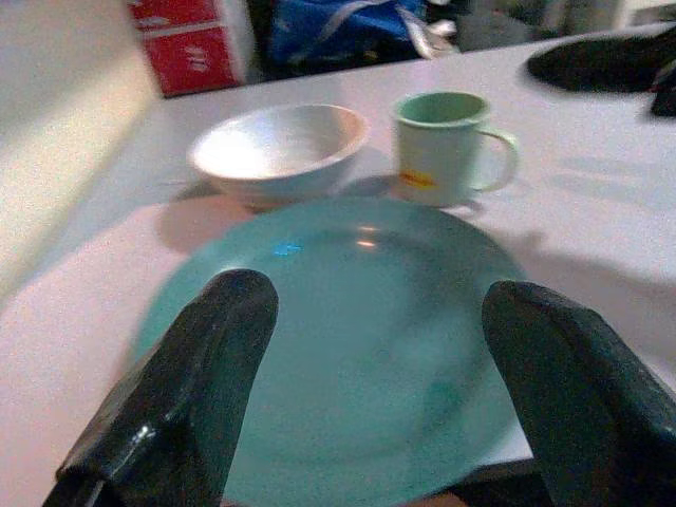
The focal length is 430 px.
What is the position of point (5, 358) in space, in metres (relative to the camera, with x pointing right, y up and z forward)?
(-0.230, -0.071, 0.291)

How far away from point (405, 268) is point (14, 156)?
0.358 m

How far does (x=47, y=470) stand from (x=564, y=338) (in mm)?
266

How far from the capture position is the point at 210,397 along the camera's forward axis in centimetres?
6.5

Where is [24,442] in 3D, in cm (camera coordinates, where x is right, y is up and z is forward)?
(-17.9, -10.6, 24.0)

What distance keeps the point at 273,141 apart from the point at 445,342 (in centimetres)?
28.1

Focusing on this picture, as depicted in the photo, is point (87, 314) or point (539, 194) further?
point (539, 194)

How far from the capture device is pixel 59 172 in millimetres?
438

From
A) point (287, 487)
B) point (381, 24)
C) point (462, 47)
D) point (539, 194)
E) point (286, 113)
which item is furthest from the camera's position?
point (462, 47)

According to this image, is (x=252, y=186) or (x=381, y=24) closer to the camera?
(x=252, y=186)

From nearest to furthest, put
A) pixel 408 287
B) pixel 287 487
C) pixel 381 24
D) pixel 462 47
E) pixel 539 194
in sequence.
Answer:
pixel 287 487
pixel 408 287
pixel 539 194
pixel 381 24
pixel 462 47

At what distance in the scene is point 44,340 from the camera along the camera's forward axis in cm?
30.0

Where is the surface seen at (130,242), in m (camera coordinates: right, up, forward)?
(-0.191, 0.011, 0.385)

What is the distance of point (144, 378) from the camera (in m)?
0.062

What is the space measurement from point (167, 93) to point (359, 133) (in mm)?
535

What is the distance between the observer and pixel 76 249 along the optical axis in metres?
0.388

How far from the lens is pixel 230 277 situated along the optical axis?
0.306 ft

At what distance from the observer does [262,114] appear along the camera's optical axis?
43.0 cm

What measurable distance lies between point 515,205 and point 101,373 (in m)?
0.334

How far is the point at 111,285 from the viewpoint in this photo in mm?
340

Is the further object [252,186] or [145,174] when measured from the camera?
[145,174]

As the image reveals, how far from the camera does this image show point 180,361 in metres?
0.064

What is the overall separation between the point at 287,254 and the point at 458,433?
7.11 inches
